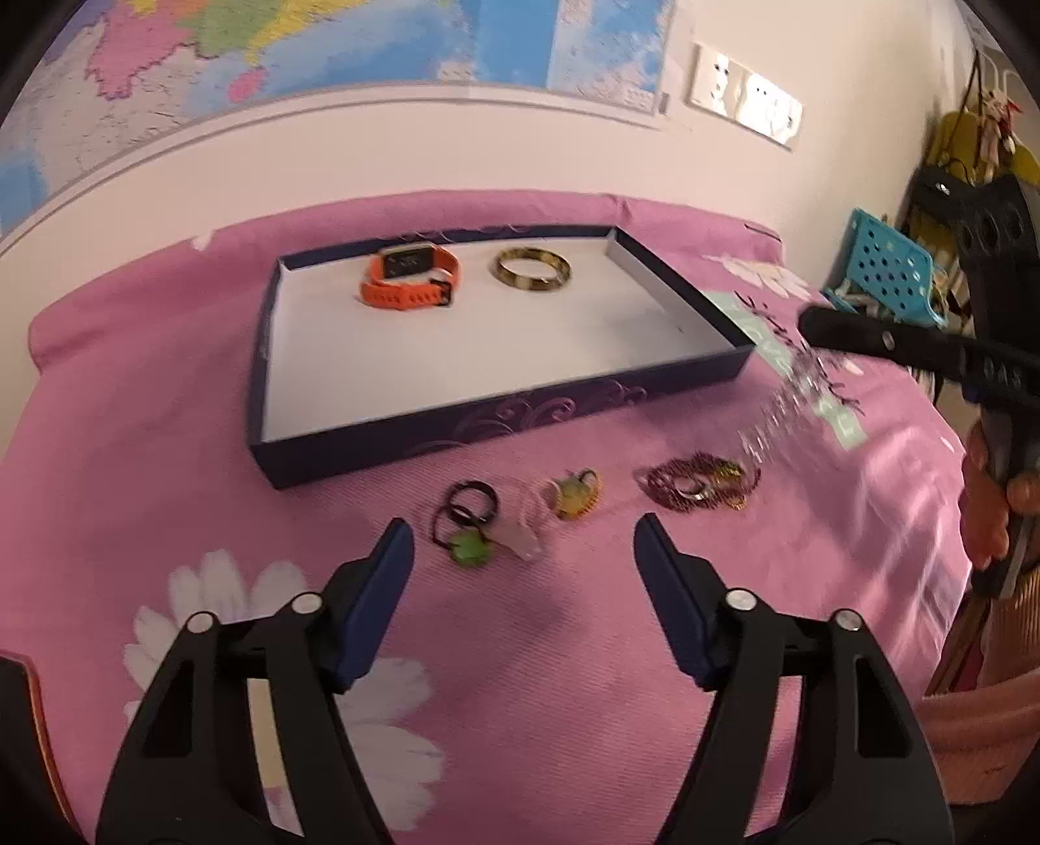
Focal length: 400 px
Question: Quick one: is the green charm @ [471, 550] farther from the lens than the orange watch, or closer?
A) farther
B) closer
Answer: B)

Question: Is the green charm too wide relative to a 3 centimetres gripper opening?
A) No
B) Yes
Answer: A)

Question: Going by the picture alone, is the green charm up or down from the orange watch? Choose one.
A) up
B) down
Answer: B)

